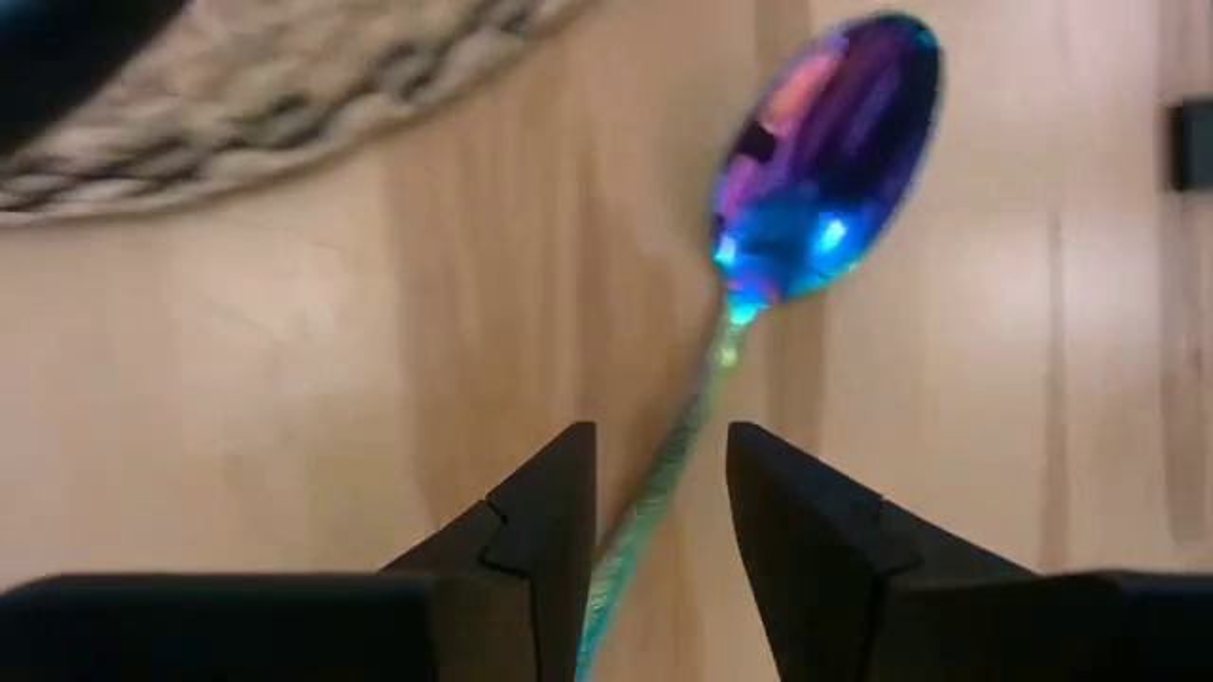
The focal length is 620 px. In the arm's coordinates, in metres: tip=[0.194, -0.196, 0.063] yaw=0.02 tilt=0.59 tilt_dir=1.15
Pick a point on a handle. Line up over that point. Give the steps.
Handle: at (688, 423)
Spot straight below the gripper: (607, 455)
Offset right in the picture: about 0.020 m
Offset up in the picture: about 0.008 m
Picture right, in the arm's axes = (cos(yaw), sin(yaw)) = (cos(0.02), sin(0.02)) = (1.000, 0.020)
Picture up, in the arm's axes = (-sin(yaw), cos(yaw)) = (-0.020, 1.000)
Move = offset right * picture right + offset up * picture up = 0.020 * (1.000, 0.020) + 0.008 * (-0.020, 1.000) = (0.020, 0.008) m
Goal = tip + move = (0.194, -0.196) + (0.020, 0.008) = (0.214, -0.188) m
Distance to move = sqrt(0.020^2 + 0.008^2) = 0.022 m
Lined up already (within 0.02 m)? 0.022 >= 0.02, so no
